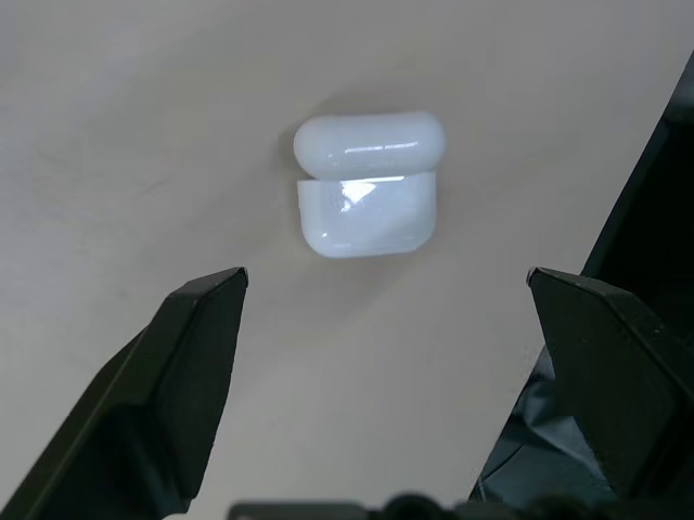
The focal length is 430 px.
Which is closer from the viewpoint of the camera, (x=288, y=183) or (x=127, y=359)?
(x=127, y=359)

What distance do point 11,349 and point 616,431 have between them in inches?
7.51

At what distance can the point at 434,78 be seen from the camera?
159 millimetres

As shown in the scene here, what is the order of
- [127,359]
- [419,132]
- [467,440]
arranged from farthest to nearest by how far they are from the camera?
1. [467,440]
2. [419,132]
3. [127,359]

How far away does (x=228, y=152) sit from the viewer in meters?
0.15

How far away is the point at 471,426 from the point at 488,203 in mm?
100

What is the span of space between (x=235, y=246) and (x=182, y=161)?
0.117 feet

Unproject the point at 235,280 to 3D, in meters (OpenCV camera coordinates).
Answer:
(-0.025, 0.004, 0.095)

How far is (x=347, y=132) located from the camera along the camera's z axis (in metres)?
0.14

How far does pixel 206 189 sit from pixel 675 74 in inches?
7.48

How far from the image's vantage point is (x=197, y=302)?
0.247 ft

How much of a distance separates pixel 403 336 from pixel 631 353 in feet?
0.36

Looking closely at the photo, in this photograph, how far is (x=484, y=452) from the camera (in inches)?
7.68

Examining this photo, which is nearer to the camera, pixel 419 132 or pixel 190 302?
pixel 190 302

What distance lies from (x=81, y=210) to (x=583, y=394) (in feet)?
0.53

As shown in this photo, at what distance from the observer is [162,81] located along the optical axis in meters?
0.15

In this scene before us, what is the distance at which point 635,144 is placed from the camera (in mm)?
174

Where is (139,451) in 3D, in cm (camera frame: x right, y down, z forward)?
(-3.0, 2.8, 6.2)

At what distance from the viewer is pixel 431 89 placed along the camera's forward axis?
0.522ft

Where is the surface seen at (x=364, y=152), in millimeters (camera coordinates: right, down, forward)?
(5, -35, 135)

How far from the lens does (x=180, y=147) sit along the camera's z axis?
152 millimetres

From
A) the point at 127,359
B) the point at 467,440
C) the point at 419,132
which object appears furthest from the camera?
the point at 467,440
